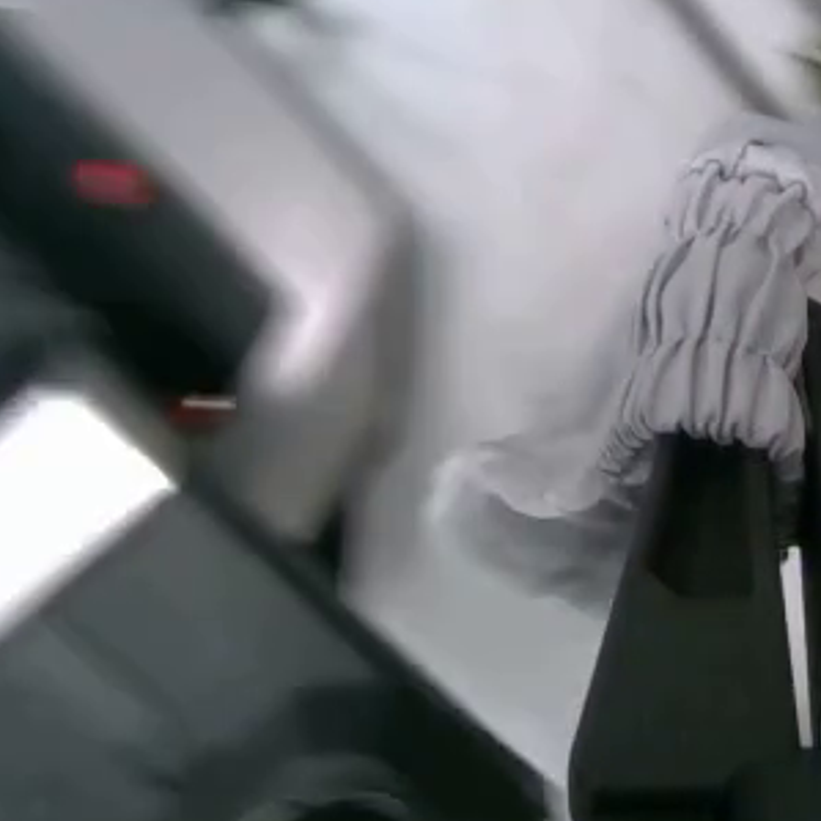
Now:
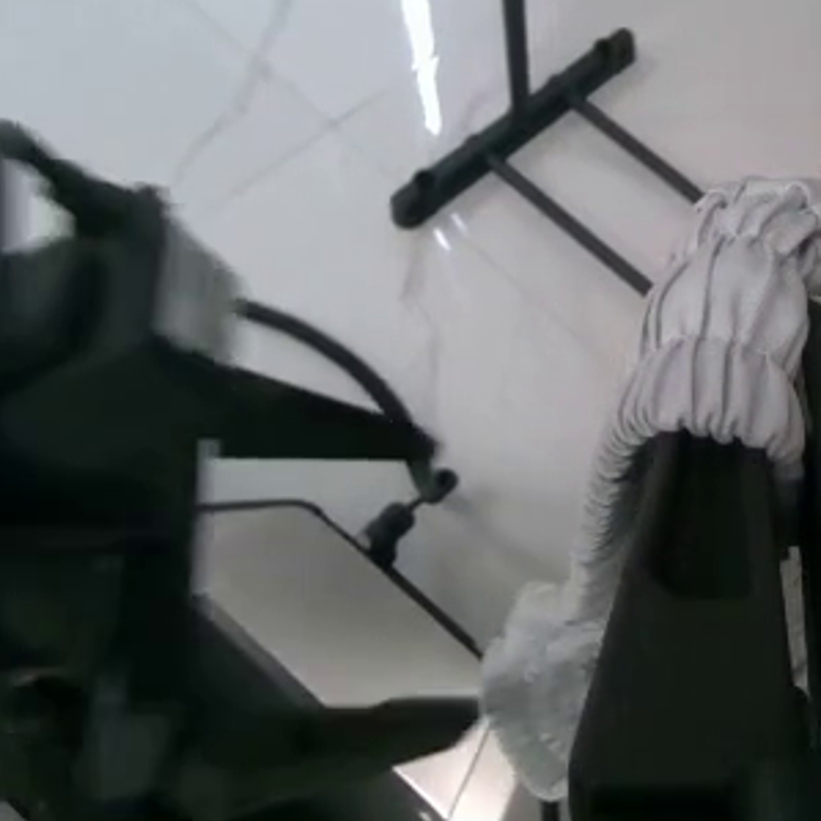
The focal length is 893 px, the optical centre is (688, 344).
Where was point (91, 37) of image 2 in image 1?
out of view
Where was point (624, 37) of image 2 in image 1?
out of view
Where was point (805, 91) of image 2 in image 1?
out of view
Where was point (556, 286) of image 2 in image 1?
out of view
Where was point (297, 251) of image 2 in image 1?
out of view
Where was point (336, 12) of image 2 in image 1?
out of view
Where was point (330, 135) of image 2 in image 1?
out of view
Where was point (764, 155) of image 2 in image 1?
out of view
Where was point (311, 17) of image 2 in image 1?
out of view
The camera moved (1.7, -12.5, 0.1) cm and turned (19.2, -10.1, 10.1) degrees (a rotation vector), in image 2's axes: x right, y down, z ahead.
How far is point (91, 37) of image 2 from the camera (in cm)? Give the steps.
Same point in image 1: out of view, so can't triangulate
Depth by eye ≈ 110.8 cm
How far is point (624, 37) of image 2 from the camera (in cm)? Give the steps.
Same point in image 1: out of view, so can't triangulate
Depth by eye ≈ 119.1 cm
